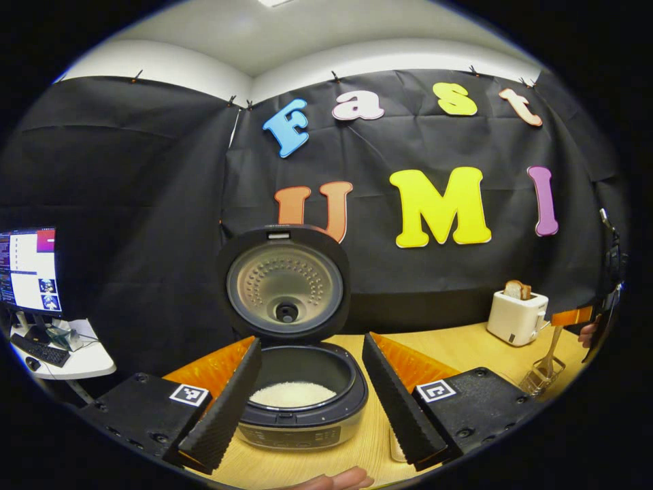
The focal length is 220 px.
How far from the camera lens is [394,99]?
0.66m

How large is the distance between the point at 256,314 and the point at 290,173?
671 millimetres

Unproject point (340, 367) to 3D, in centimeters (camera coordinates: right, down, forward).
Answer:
(2.6, 22.6, 29.7)

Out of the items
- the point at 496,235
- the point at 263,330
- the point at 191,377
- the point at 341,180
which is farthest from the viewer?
the point at 341,180

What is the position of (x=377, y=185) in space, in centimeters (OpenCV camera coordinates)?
(17.8, -23.1, 69.9)

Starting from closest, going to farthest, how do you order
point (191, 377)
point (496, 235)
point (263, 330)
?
point (191, 377)
point (263, 330)
point (496, 235)

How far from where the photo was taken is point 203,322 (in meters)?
0.75

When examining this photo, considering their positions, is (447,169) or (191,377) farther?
(447,169)

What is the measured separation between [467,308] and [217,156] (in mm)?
1267

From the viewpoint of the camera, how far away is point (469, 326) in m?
0.60

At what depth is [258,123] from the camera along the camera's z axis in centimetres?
89.8

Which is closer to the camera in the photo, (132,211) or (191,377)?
(191,377)

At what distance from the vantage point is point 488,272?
1.813 feet

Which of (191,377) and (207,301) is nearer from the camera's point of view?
(191,377)

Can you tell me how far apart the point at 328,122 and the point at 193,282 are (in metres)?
0.95

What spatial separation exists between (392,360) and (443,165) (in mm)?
717

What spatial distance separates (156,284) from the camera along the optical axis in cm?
62.9

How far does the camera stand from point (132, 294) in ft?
1.78

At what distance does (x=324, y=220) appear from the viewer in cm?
76.1

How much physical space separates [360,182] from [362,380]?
2.214 ft

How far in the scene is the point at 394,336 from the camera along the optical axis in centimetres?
64.3

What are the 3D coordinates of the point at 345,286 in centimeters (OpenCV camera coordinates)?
(3.1, 7.3, 33.3)

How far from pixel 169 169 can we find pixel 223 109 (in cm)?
51.7
